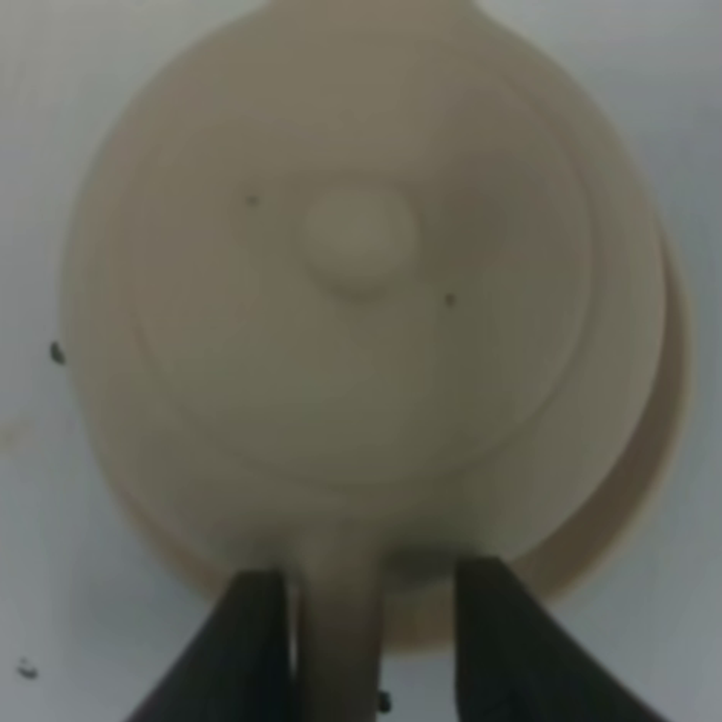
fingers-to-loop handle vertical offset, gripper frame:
Down: 0.3 cm.
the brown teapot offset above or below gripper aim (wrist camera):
Up: 3.7 cm.
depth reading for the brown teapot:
12.9 cm.
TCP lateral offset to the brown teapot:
Right: 0.3 cm.
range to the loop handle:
12.2 cm.
